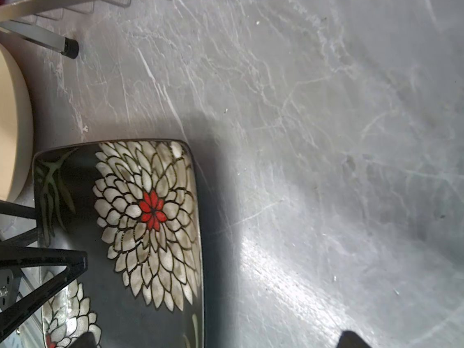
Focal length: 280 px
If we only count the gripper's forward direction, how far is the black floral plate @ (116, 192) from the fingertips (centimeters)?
14.4 cm
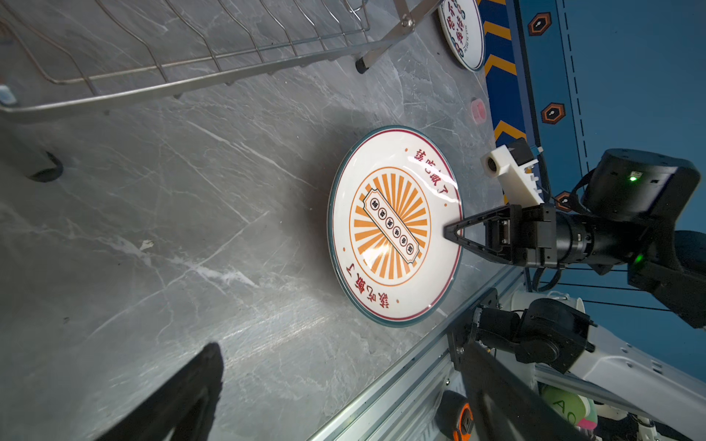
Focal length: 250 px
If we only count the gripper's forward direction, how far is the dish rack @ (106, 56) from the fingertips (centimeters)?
13.4 cm
